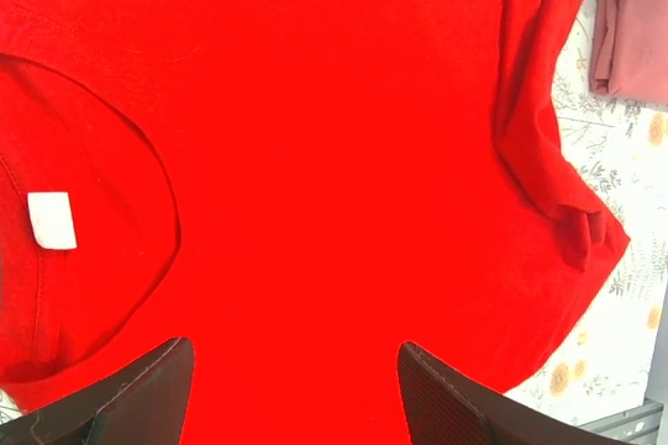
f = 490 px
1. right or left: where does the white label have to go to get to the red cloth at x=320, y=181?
right
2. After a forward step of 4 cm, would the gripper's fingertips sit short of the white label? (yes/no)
yes
